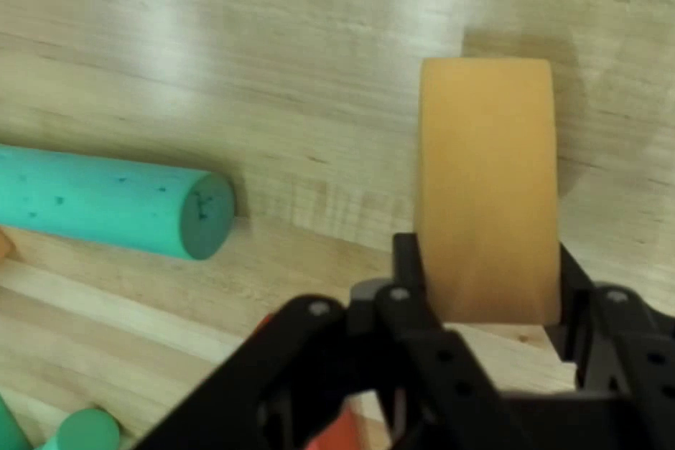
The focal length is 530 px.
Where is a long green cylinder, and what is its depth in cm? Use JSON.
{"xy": [67, 198], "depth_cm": 22.3}
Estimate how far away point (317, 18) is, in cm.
18.7
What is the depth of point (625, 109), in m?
0.166
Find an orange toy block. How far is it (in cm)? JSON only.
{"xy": [487, 162], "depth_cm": 14.8}
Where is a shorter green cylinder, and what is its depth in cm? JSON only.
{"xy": [87, 438], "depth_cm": 33.4}
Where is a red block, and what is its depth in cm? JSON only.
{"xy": [333, 449], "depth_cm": 25.5}
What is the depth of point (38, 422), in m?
0.399
